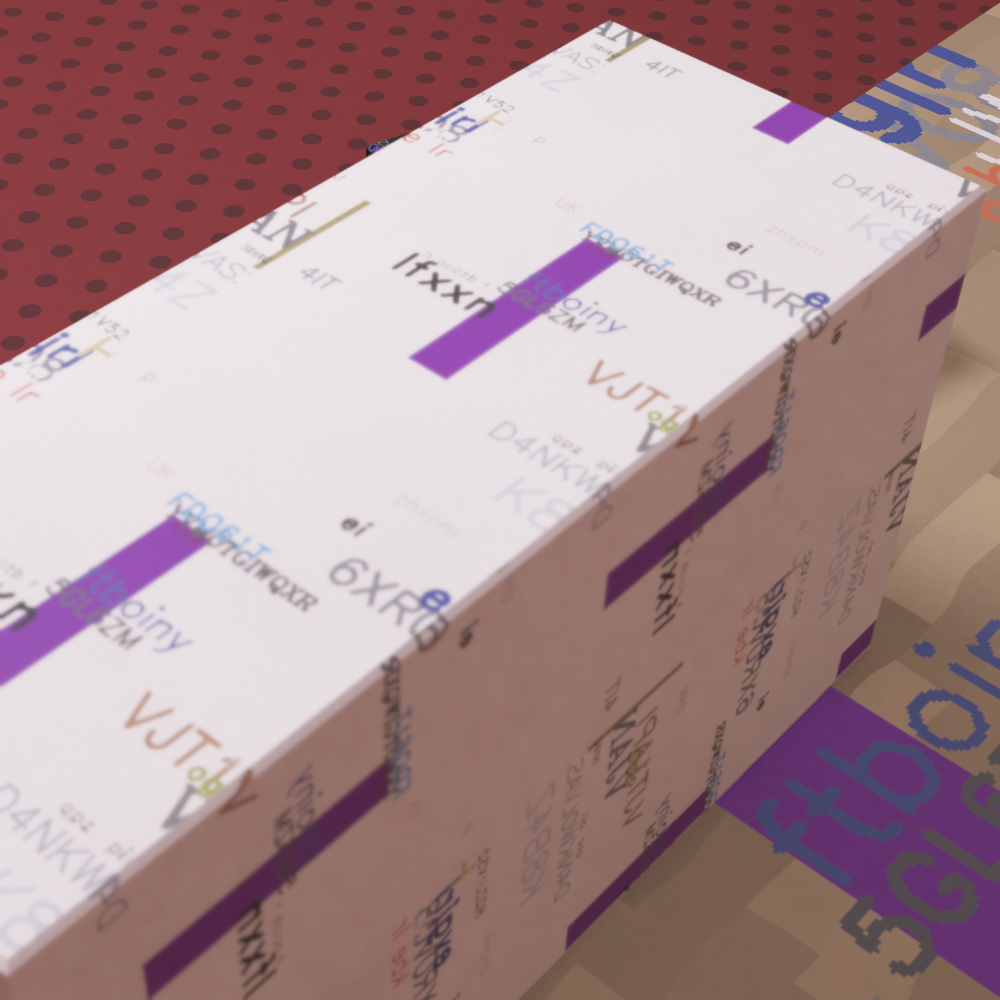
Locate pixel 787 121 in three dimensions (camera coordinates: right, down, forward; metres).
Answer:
(0.040, -0.053, 0.262)

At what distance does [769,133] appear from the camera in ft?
0.850

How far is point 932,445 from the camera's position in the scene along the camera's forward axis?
0.353 meters

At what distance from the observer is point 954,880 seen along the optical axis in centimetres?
28.0

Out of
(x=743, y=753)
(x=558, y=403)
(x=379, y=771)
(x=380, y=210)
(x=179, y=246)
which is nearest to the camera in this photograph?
(x=379, y=771)

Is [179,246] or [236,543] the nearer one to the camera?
[236,543]

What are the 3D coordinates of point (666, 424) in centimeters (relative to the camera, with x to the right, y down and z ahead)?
(1.9, -0.9, 21.3)

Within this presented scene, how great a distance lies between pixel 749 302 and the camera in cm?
23.0

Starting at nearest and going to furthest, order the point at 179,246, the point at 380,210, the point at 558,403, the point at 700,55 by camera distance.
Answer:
the point at 558,403 → the point at 380,210 → the point at 179,246 → the point at 700,55

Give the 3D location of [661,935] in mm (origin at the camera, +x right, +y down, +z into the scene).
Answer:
(23, 63, 271)

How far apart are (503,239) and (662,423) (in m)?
0.039

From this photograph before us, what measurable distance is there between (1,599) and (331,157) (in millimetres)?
245

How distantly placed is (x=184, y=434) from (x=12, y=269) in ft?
0.623

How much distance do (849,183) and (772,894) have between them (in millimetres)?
104

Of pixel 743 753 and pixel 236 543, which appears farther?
pixel 743 753

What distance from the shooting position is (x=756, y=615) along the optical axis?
262mm

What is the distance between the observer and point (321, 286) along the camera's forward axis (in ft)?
0.752

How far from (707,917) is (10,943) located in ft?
0.449

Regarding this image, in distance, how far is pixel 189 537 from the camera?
7.73 inches

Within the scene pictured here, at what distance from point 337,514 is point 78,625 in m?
0.030

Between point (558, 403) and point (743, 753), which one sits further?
point (743, 753)

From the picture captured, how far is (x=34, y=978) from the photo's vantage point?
162 mm

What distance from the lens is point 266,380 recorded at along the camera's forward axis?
0.216 m
